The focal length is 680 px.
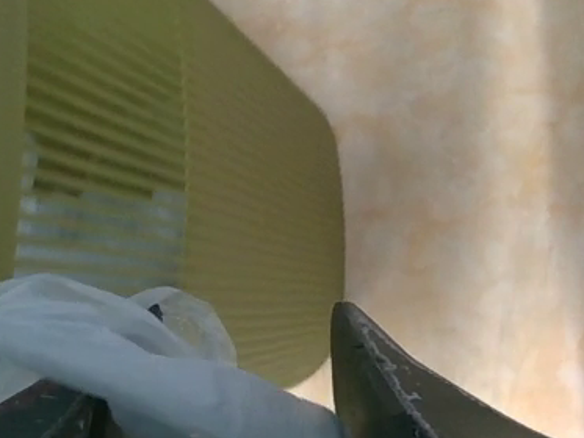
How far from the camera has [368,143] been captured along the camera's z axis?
0.413m

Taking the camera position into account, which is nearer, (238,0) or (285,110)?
(285,110)

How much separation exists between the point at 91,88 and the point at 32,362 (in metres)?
0.098

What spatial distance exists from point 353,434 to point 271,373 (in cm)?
19.7

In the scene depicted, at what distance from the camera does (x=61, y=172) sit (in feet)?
0.555

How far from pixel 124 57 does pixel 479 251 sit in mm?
246

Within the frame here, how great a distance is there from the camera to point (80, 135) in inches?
6.92

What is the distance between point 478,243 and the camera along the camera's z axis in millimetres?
381

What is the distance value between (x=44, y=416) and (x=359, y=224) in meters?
0.335

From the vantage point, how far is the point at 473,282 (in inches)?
14.92

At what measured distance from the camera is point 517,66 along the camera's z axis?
15.11 inches

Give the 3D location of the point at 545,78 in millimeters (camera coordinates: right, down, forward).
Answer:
(139, -77, 377)

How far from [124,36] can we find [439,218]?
0.239m

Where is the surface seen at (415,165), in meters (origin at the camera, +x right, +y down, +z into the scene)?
(0.072, -0.032, 0.400)

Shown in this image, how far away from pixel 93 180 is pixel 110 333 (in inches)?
3.07

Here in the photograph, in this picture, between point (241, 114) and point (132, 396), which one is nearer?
point (132, 396)

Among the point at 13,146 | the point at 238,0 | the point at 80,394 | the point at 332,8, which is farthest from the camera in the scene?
the point at 238,0

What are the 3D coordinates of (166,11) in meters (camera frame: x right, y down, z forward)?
(-0.043, -0.070, 0.228)

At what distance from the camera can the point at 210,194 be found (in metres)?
0.248

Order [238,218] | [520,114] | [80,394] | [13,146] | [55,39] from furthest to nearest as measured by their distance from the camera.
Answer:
[520,114] > [238,218] > [55,39] > [13,146] > [80,394]

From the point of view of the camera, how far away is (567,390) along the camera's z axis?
0.353 meters

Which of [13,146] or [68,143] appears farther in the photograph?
[68,143]

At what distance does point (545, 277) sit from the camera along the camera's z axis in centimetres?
36.4
